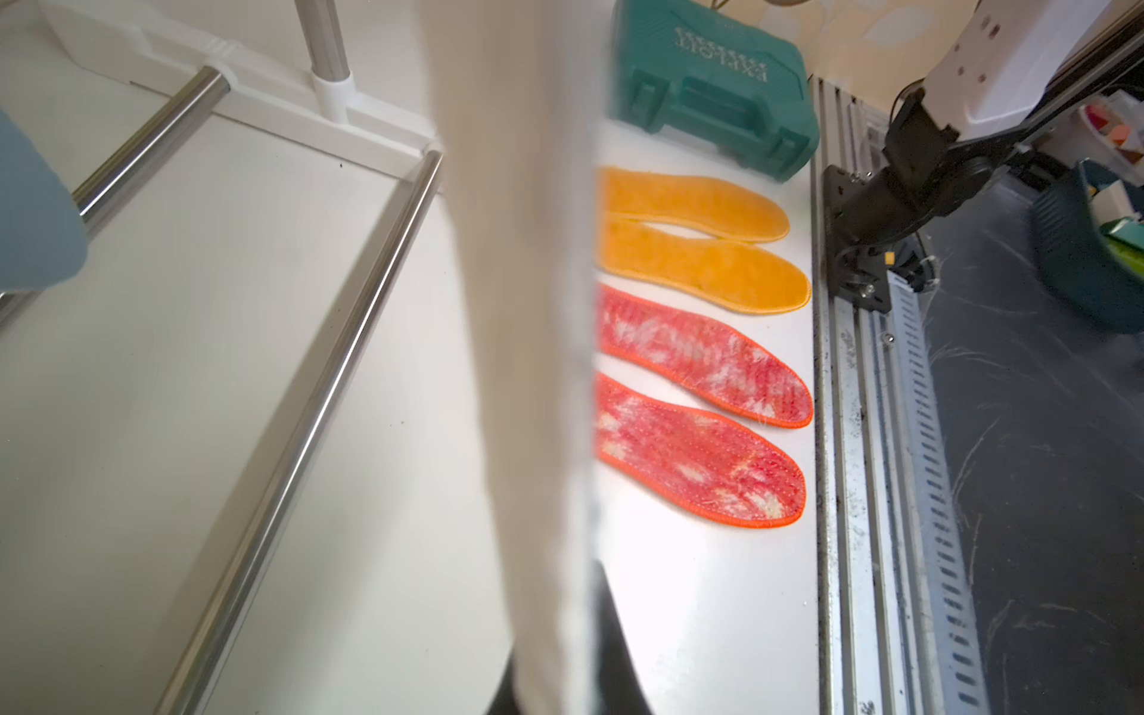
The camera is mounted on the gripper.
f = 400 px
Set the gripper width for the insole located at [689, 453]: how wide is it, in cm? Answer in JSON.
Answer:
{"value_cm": 7.3}
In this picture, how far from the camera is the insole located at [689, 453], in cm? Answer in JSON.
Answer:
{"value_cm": 29.1}
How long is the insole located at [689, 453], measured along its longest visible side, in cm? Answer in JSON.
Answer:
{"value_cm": 16.8}
